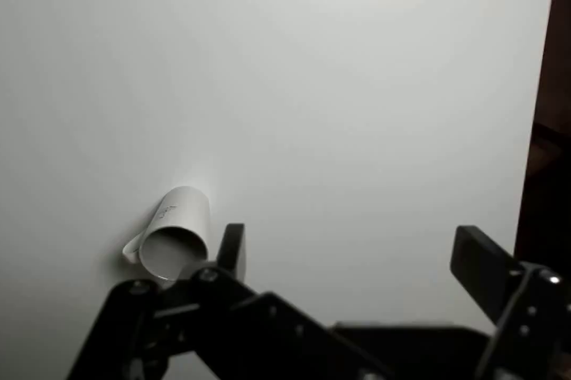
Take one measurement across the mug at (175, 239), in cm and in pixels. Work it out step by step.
Actual size ≈ 13.6 cm
Edge pixels: (149, 273), (208, 198)
Size in pixels = √((208 − 149)² + (273 − 198)²) = 95 px
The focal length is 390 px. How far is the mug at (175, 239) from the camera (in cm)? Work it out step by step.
Depth = focal length × actual size / size in pixels = 390 × 13.6 / 95 = 55.8 cm
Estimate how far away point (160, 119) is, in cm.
53.0
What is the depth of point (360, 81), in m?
0.538
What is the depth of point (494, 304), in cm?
13.1
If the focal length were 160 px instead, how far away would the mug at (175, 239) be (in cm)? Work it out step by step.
Depth = focal length × actual size / size in pixels = 160 × 13.6 / 95 = 22.9 cm
